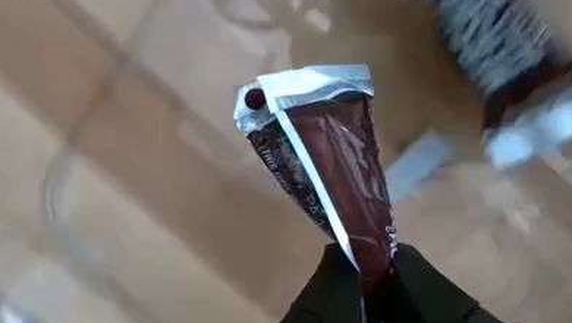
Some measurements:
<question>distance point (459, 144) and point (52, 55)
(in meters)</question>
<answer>They're about 0.131m apart.</answer>
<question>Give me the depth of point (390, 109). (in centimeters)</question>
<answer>Somewhere near 13.3cm.</answer>
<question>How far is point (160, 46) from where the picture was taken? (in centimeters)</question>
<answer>The camera is 14.9cm from point (160, 46).</answer>
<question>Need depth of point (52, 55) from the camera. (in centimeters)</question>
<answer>Estimated at 16.2cm.</answer>
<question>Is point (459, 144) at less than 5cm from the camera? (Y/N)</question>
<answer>N.</answer>
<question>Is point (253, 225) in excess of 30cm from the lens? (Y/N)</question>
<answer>N.</answer>
